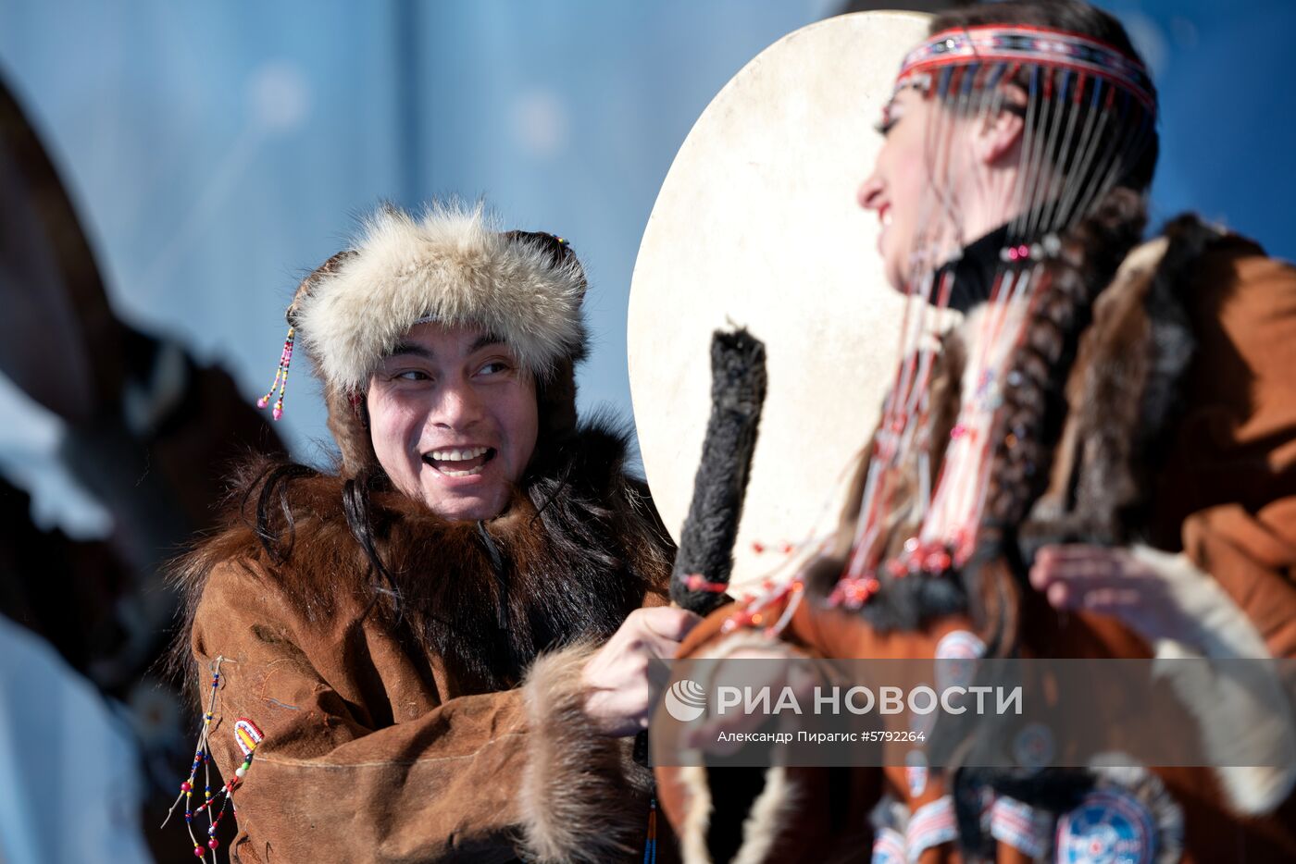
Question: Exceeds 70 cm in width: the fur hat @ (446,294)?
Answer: Nope

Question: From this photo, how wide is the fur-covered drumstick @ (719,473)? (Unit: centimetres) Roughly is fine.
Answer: 4 cm

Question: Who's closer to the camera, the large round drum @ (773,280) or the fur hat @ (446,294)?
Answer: The large round drum

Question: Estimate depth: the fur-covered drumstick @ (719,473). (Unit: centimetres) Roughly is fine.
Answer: 155 cm

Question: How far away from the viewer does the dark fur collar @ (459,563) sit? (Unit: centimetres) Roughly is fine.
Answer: 185 cm

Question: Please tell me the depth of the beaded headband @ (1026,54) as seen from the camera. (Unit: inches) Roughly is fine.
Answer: 55 in

